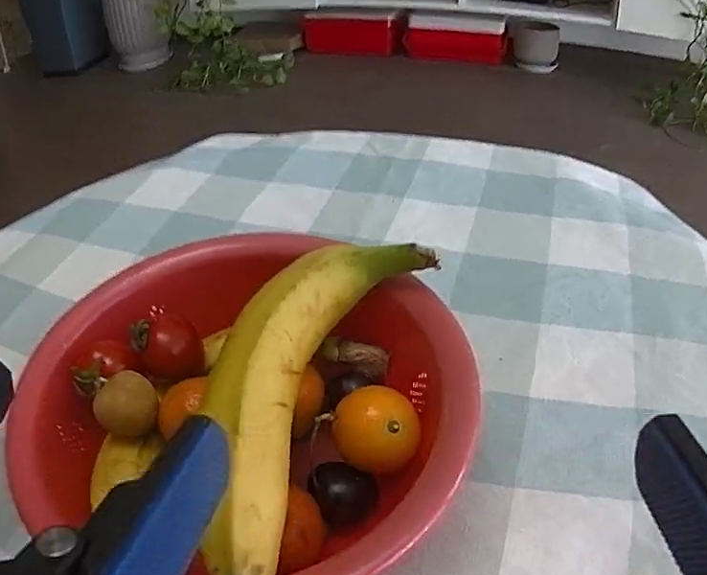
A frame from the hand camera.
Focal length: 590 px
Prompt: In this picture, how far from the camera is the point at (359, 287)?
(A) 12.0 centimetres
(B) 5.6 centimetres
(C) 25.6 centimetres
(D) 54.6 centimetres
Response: C

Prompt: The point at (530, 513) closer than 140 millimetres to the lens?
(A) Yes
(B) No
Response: B

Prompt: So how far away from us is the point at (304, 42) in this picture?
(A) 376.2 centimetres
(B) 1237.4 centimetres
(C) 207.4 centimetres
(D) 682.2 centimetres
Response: C

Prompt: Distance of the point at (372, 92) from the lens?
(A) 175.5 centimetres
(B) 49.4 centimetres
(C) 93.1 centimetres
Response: A

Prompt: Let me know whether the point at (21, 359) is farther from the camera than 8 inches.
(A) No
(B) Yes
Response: B

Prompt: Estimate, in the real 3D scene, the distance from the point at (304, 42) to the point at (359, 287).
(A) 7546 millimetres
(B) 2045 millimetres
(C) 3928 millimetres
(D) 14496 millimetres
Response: B

